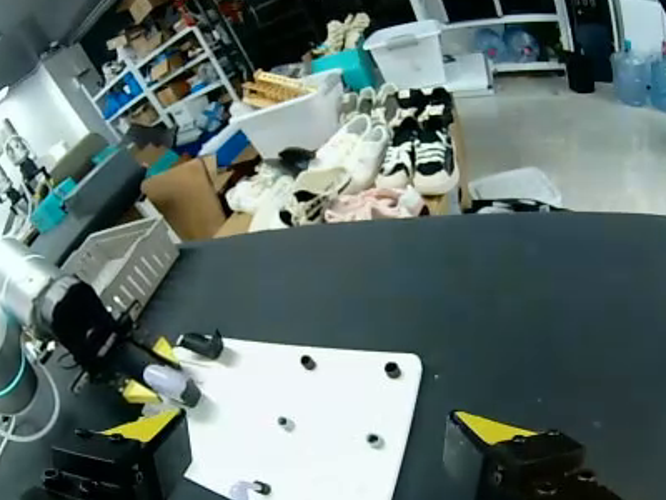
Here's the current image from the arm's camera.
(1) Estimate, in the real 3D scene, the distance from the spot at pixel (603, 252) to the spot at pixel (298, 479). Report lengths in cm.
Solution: They're about 35.2 cm apart.
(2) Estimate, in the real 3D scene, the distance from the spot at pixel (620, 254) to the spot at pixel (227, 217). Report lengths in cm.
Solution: They're about 164.7 cm apart.
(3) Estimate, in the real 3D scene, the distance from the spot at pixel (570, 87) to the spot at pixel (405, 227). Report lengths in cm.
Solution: They're about 275.9 cm apart.
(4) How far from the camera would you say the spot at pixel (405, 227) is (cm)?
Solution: About 41.1 cm.
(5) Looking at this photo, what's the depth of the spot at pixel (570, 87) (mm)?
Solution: 2085 mm, roughly.
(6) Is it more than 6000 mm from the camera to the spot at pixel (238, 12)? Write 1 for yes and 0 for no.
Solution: 0
